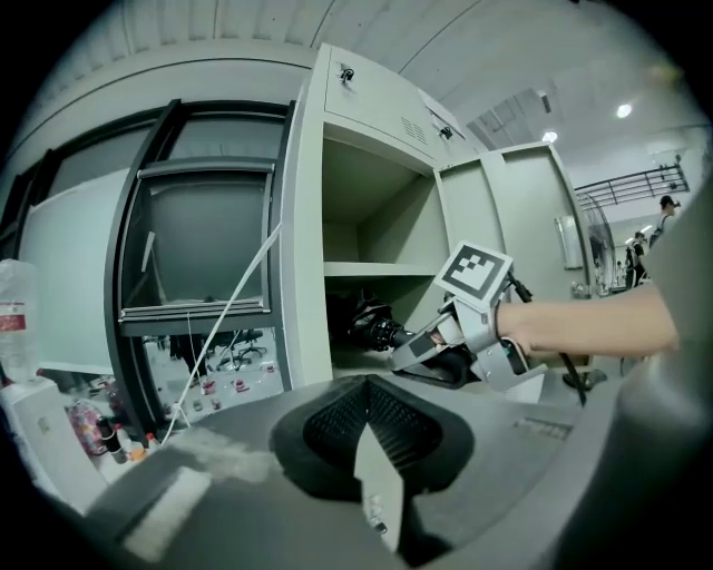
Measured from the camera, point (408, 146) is 26.5 cm away.
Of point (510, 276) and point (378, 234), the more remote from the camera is point (378, 234).
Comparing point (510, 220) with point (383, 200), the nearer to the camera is point (510, 220).
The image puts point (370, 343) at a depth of 25.4 cm.
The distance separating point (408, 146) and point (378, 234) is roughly 29.0 cm.
